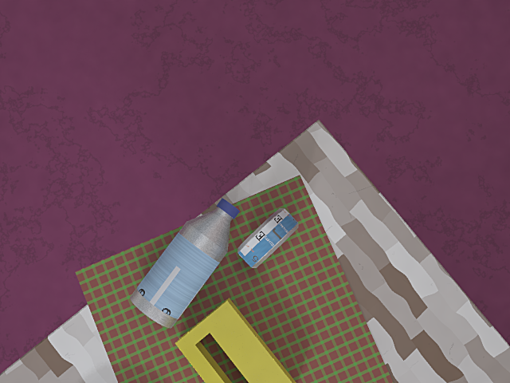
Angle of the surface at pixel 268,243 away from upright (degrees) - 81 deg
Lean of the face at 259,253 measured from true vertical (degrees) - 57 deg
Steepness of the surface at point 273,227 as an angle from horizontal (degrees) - 17 deg
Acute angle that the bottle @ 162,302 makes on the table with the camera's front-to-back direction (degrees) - 36 deg
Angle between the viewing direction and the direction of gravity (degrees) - 7 deg
